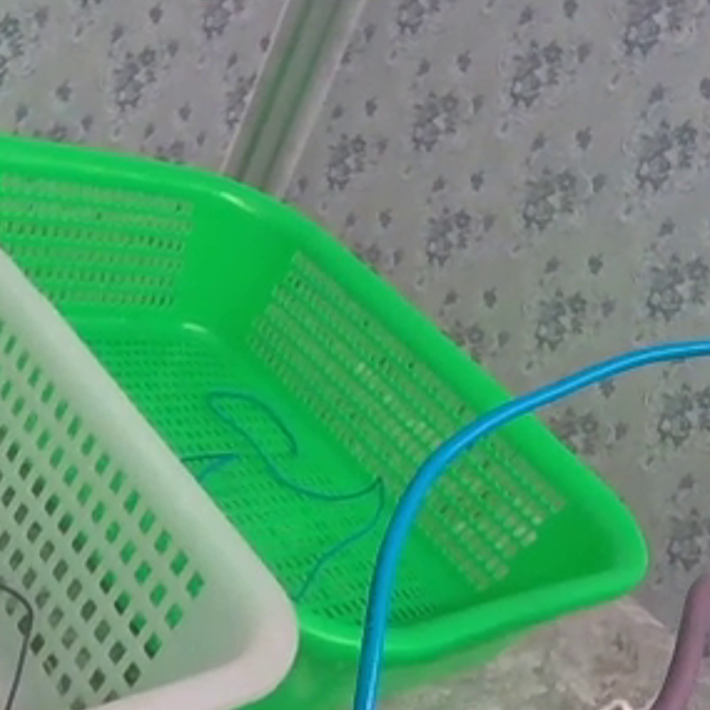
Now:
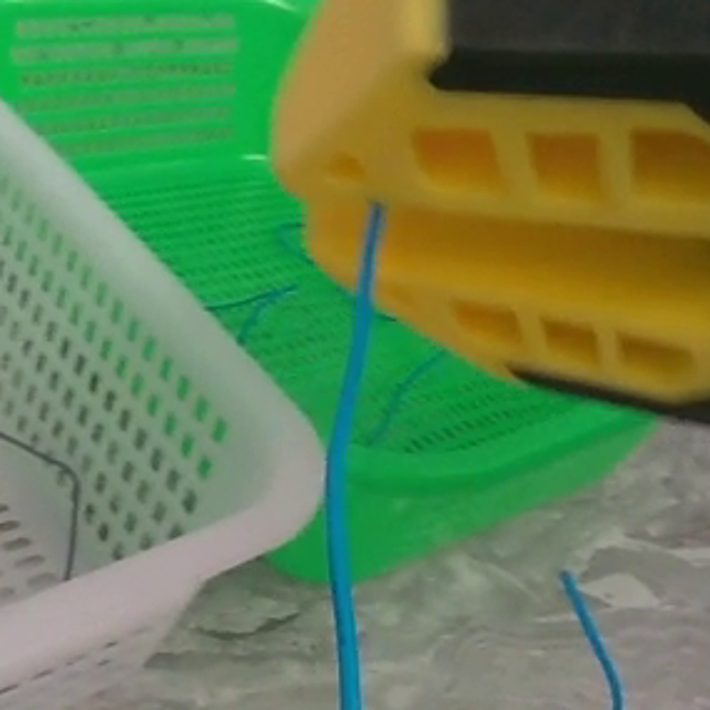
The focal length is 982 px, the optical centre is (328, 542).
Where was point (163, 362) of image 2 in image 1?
[144, 514]
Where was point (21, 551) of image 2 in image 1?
out of view
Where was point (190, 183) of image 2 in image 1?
[129, 340]
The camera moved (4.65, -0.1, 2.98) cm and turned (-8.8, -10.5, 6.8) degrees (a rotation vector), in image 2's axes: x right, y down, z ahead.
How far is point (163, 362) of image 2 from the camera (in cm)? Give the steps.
Same point in image 1: (144, 514)
Lens distortion: small
Without the rotation = (144, 514) rotated by (8.8, 10.5, -6.8) degrees = (314, 374)
Shift in x = 314 − 163 = 151 px
Pixels from centre = 314 − 328 = -14 px
Depth = (focal length × move right − pixels from centre × move ahead) ÷ shift = (982 × 4.65 − (-14) × 2.98) ÷ 151 = (4566.3 − (-41.72)) ÷ 151 = 4608.02 ÷ 151 = 30.5 cm
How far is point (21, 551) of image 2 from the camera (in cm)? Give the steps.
Same point in image 1: out of view, so can't triangulate
Estimated depth ≈ 34.9 cm
